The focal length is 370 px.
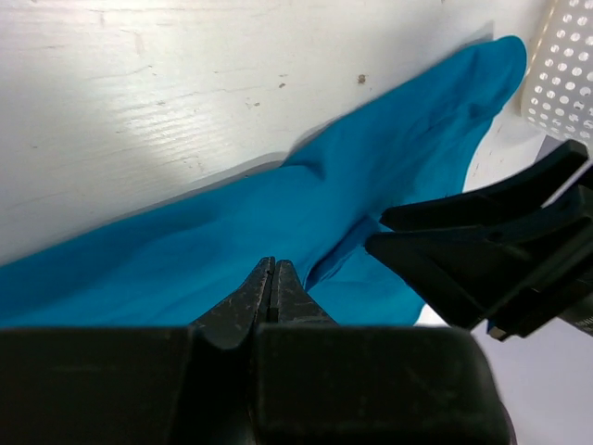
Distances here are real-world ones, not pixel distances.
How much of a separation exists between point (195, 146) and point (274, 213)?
0.06 meters

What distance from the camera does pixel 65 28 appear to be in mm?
106

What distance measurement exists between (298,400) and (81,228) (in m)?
0.14

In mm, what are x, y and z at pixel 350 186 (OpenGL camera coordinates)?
(39, 25, -231)

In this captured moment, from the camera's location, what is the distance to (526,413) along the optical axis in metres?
0.72

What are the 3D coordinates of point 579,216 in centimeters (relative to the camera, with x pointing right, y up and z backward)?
(12.2, 0.4, -15.2)

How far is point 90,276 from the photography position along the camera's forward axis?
0.15m

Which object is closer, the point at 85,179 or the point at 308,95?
the point at 85,179

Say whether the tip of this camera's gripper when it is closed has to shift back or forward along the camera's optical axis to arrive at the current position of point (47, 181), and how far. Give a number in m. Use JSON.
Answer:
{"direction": "back", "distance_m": 0.027}

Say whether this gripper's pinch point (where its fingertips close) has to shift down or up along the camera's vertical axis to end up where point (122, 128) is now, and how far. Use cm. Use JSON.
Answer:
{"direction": "up", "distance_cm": 5.2}

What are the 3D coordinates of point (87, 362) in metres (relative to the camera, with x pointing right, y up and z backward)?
(-0.018, -0.012, -0.032)

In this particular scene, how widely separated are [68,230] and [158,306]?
0.193 ft

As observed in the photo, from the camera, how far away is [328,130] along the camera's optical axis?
0.20 m

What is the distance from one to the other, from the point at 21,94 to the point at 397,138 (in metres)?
0.20

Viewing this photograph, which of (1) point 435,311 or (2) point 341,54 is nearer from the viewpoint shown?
(2) point 341,54

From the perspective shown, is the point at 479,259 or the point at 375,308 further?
the point at 375,308

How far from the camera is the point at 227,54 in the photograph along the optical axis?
0.14 meters

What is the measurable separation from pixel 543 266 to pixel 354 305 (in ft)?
0.58

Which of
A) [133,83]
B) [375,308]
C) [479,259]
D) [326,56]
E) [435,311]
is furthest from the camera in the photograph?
[375,308]

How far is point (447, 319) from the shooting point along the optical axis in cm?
22.1

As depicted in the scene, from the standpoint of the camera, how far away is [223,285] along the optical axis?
19.8 centimetres

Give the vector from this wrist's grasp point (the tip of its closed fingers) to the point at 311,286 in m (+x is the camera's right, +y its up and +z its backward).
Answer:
(0.021, -0.027, -0.111)

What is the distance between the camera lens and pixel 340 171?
217 mm

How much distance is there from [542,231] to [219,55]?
15.9 centimetres

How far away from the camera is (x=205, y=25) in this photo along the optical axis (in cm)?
13.1

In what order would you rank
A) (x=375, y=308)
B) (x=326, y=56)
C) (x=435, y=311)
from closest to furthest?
(x=326, y=56), (x=435, y=311), (x=375, y=308)

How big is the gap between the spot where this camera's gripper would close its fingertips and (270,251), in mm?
60
